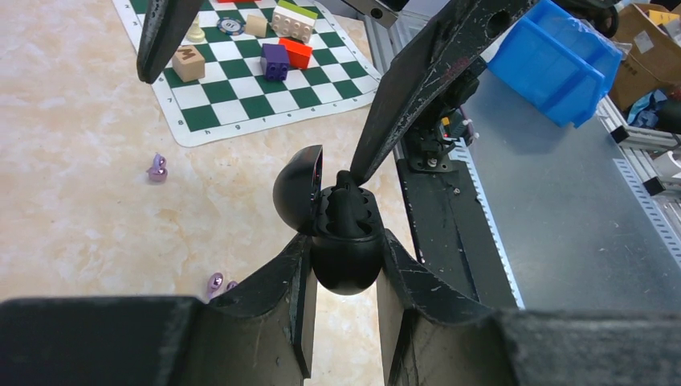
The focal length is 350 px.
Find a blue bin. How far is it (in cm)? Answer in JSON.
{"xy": [556, 60], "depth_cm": 59.9}
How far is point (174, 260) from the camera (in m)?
0.332
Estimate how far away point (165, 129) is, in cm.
40.3
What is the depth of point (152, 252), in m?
0.330
